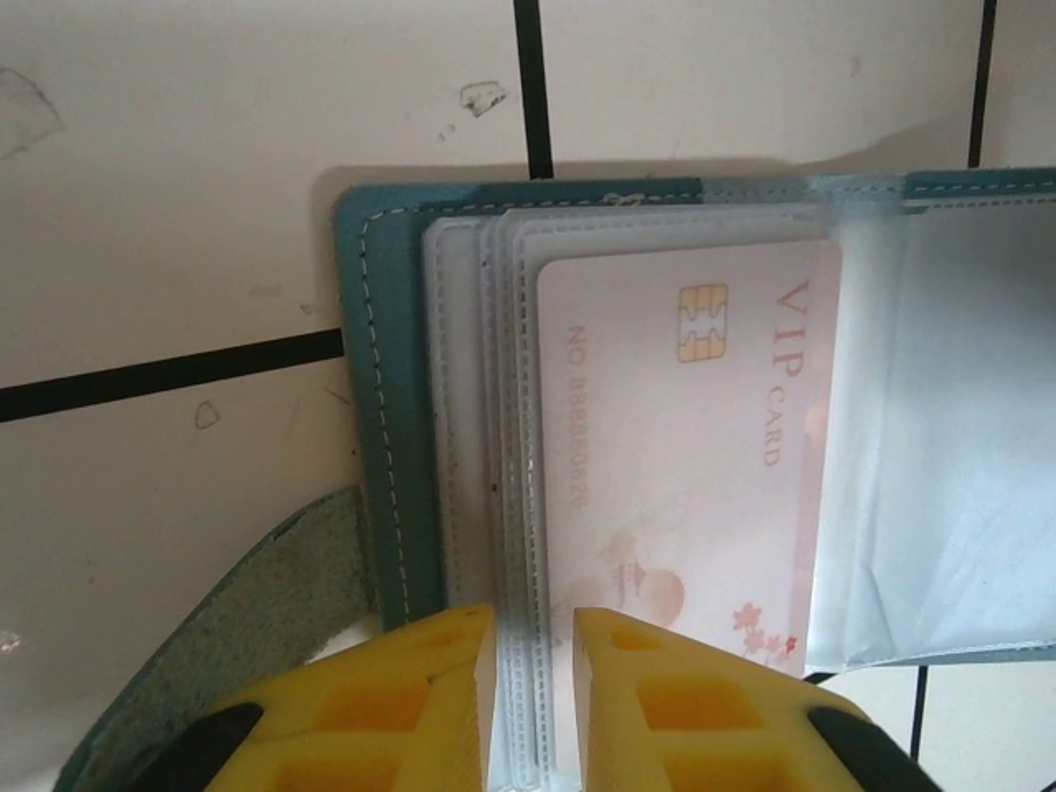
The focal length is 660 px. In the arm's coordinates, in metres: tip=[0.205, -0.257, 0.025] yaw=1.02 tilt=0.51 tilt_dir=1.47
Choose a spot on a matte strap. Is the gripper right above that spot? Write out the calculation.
Matte strap: at (248, 619)
Going straight down, the gripper lands at: (518, 618)
Offset right in the picture ≈ -0.037 m
Offset up in the picture ≈ 0.007 m
Picture right, in the arm's axes = (cos(yaw), sin(yaw)) = (cos(1.02), sin(1.02)) = (0.523, 0.852)
Picture up, in the arm's axes = (-sin(yaw), cos(yaw)) = (-0.852, 0.523)
Move = offset right × picture right + offset up × picture up = -0.037 × (0.523, 0.852) + 0.007 × (-0.852, 0.523) = (-0.025, -0.028) m
New position = tip + move = (0.205, -0.257) + (-0.025, -0.028) = (0.180, -0.285) m
Distance to move = √((-0.025)² + (-0.028)²) = 0.038 m
Lined up (within 0.02 m)? 0.038 ≥ 0.02, so no
